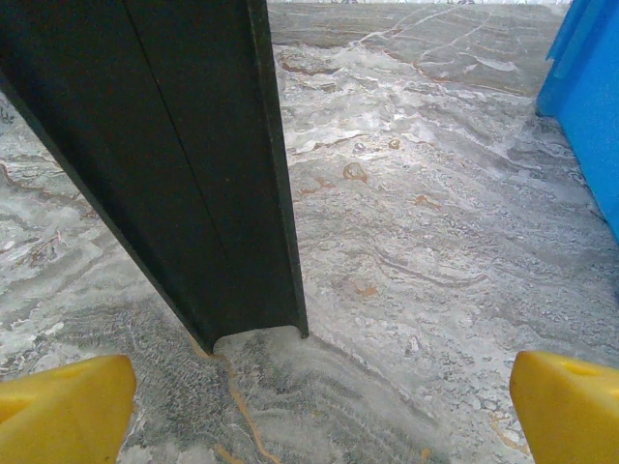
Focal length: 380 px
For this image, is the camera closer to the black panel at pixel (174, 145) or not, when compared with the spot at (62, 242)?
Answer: yep
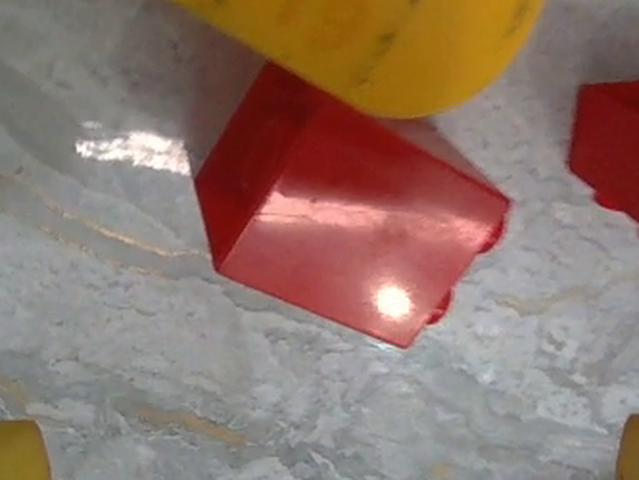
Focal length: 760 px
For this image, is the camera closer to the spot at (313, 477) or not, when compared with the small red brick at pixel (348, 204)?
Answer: nope
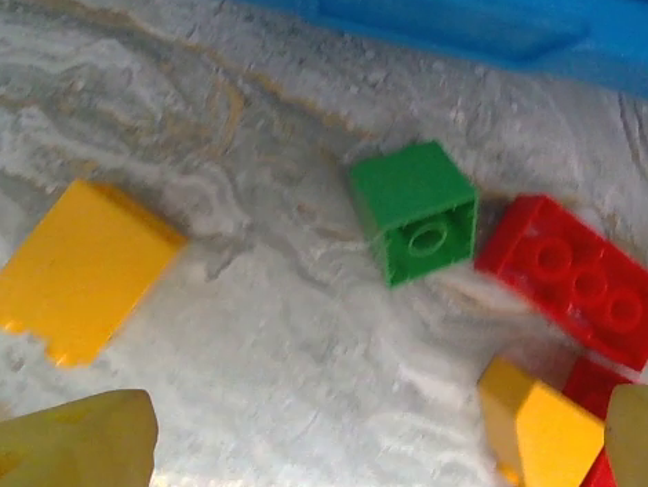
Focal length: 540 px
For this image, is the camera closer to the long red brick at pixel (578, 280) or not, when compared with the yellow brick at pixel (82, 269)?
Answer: nope
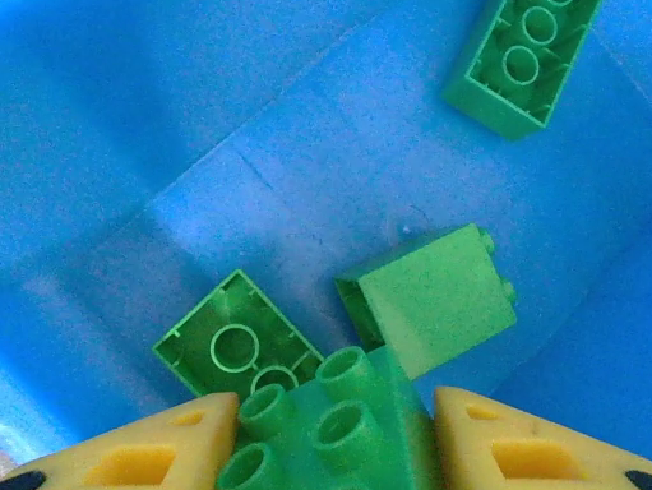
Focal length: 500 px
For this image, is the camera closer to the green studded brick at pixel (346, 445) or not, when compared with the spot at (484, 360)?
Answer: yep
